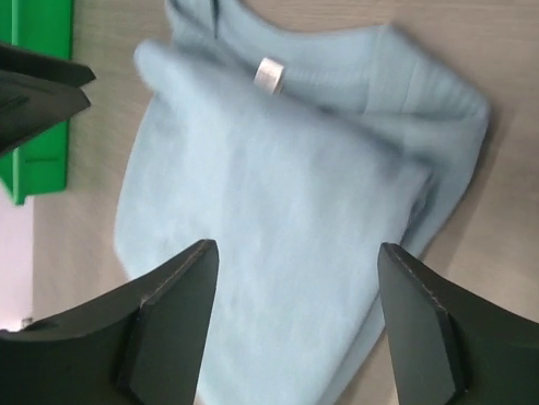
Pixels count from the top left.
How far to go forward till I'm level with the cloth at (269, 200)? Reply in plain English.
Around 67 mm forward.
The cloth at (269, 200), left or right of the fingertips, and how much? Reply in plain English.
Something like 16 mm to the left.
